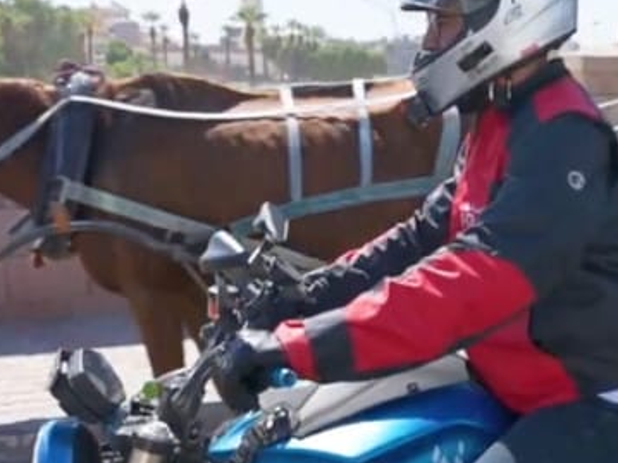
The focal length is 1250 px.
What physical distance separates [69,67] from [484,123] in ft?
9.66

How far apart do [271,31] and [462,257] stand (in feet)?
208

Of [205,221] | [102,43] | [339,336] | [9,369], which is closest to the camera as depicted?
[339,336]

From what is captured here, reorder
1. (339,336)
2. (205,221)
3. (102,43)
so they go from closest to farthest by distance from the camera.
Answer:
(339,336)
(205,221)
(102,43)

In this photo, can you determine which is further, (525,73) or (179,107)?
(179,107)

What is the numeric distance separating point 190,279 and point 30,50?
196ft

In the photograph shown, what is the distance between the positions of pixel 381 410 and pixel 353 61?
206ft

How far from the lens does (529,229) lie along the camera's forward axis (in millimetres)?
2275

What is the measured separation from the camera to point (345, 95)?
213 inches

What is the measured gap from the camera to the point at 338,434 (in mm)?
2452

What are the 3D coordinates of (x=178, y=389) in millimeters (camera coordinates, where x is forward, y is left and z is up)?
(2323, 236, -289)

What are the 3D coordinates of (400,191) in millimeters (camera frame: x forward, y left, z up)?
(4961, -361, 157)

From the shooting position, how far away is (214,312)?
2927 mm

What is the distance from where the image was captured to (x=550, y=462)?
238cm

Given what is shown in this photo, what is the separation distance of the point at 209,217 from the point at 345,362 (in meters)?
2.63

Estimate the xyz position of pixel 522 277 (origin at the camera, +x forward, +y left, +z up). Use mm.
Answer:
(2279, -392, -85)

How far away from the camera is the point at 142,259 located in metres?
4.72

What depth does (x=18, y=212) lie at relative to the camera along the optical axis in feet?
26.0

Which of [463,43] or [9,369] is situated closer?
[463,43]

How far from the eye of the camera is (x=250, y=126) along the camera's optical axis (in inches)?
195

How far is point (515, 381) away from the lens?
2.51m

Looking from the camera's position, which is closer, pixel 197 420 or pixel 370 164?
pixel 197 420

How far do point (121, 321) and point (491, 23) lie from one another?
5.72 metres
